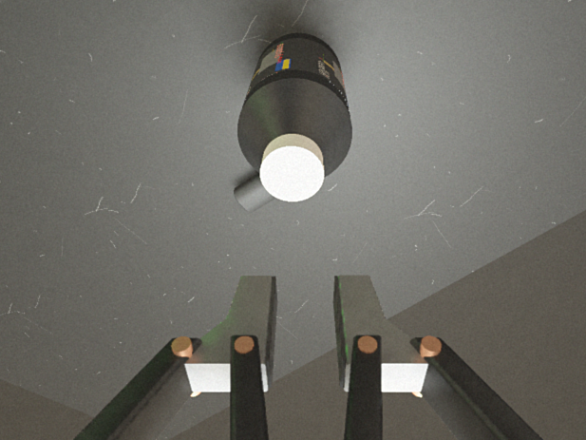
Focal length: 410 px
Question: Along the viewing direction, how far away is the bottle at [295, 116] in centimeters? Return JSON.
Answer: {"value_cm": 20}

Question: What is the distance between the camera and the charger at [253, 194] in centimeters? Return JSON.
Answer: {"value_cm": 34}

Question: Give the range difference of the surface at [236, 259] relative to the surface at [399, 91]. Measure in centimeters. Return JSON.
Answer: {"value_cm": 11}

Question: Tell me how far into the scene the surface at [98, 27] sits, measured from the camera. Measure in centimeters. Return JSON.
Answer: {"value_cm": 28}

